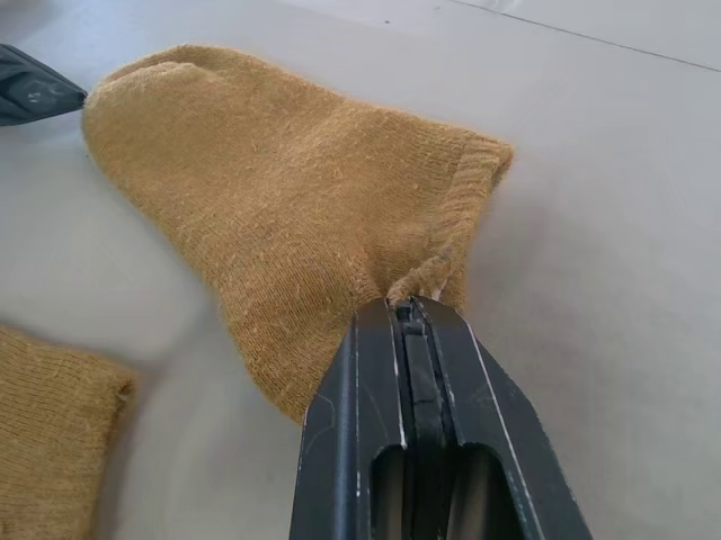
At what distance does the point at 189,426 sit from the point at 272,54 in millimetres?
152

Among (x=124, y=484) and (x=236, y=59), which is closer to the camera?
(x=124, y=484)

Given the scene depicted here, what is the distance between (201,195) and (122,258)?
36 millimetres

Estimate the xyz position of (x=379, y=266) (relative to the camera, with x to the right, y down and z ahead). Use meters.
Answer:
(0.006, -0.001, 0.105)

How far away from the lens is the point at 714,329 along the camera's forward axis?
0.349 ft

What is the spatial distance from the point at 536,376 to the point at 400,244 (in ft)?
0.148

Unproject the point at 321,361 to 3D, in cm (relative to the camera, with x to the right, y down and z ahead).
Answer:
(-0.7, 2.0, 9.6)

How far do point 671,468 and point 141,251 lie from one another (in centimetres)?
15.3

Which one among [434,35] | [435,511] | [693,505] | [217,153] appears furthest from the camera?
[434,35]

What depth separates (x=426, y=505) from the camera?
0.061m

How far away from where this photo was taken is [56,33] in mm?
221

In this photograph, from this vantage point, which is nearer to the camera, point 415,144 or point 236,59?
point 415,144

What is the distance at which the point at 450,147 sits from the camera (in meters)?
0.119

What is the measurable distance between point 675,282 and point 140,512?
0.473 ft

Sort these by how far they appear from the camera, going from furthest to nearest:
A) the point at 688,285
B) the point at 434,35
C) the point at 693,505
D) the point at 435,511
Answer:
the point at 434,35 → the point at 688,285 → the point at 693,505 → the point at 435,511

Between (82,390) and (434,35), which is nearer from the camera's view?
(82,390)

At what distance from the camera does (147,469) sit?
0.108 m

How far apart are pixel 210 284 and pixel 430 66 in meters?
0.117

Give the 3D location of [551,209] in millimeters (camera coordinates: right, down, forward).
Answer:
(57, -18, 127)

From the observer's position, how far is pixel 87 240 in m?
0.151

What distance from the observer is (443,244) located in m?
0.104

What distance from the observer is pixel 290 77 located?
15.5 centimetres

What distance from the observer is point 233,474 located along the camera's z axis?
104 mm
